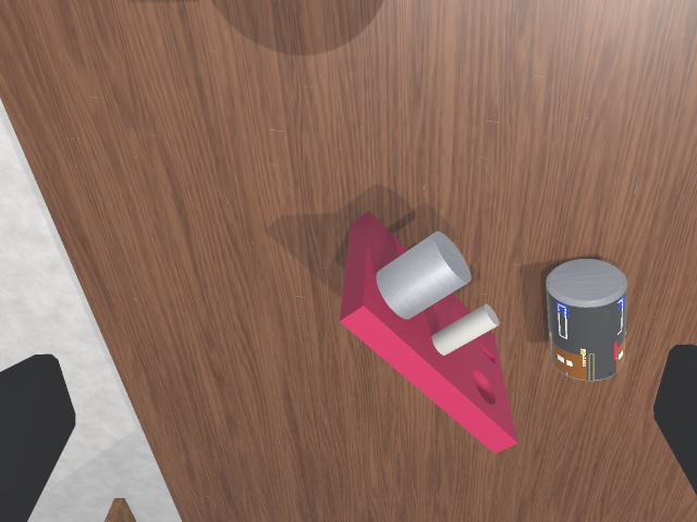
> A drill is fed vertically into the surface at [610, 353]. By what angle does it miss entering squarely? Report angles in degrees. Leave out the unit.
23
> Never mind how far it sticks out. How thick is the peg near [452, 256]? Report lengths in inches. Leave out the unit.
2.0
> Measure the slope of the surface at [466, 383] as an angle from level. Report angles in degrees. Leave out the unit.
89
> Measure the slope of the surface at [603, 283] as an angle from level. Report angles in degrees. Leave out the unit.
90
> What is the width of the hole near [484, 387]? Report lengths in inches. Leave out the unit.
1.4
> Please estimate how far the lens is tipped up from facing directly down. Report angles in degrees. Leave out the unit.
36
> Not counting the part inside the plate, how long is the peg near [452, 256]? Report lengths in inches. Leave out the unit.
2.5
